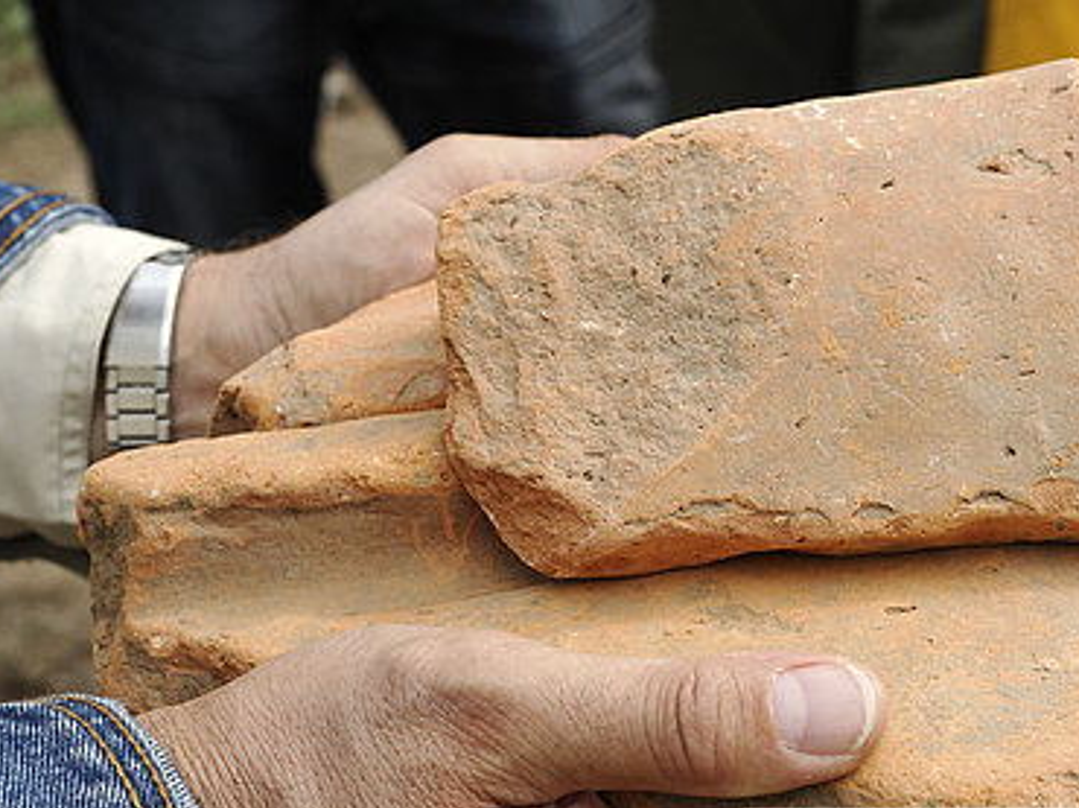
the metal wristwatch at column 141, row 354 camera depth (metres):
0.563
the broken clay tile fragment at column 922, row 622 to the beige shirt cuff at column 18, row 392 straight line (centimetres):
22.0
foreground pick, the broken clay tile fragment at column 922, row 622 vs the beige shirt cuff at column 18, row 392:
broken clay tile fragment
